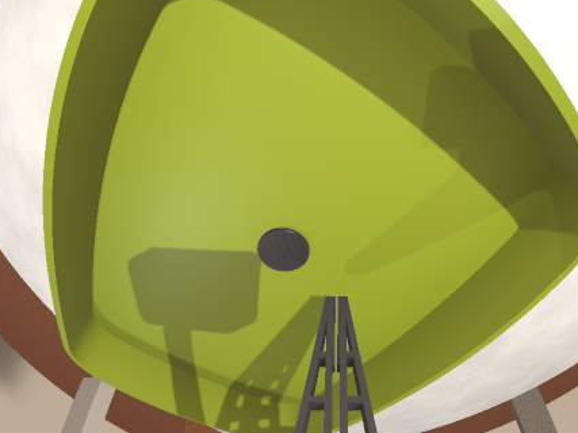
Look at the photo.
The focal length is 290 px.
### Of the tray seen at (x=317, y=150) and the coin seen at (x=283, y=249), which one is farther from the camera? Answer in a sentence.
It's the coin.

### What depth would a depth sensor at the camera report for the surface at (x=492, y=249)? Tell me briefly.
Close to 0.117 metres.

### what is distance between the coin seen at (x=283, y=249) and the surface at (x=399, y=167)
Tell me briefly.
Somewhere around 0.059 metres.

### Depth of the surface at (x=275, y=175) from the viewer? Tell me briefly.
Around 0.109 metres.

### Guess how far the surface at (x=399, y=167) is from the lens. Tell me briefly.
Around 0.102 metres.

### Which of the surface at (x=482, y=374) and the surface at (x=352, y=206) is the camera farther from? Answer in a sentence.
The surface at (x=482, y=374) is further away.

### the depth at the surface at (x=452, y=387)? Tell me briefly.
Estimated at 0.200 metres.

